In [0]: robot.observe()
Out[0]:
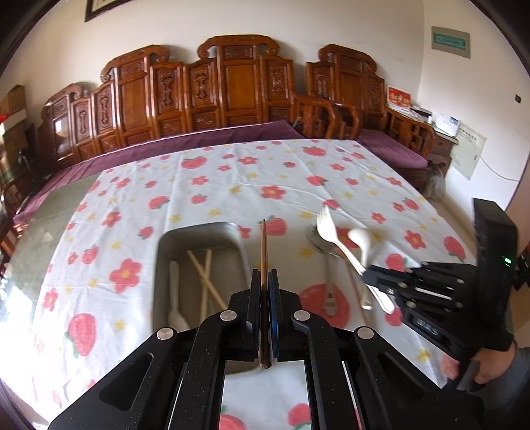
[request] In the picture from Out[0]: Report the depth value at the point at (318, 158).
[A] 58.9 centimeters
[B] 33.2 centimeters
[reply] A
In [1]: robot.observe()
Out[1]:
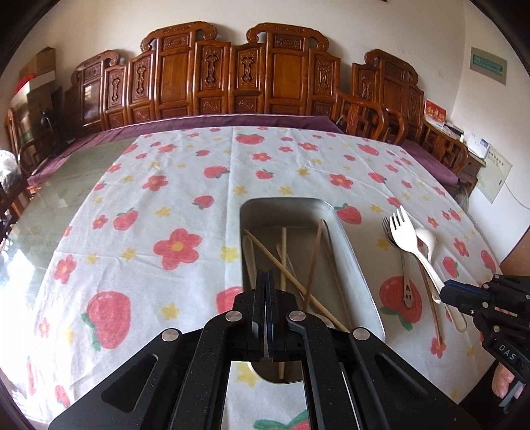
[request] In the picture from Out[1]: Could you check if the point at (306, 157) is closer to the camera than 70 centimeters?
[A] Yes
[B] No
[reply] A
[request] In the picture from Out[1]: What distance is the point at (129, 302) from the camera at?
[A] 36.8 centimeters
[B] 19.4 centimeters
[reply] B
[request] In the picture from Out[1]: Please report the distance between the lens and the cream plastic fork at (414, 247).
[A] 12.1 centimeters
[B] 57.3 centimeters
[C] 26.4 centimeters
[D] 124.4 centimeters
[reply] C
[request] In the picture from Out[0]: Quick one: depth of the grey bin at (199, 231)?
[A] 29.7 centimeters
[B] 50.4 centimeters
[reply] A
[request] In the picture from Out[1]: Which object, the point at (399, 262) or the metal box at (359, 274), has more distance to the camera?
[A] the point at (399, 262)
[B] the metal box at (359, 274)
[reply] A
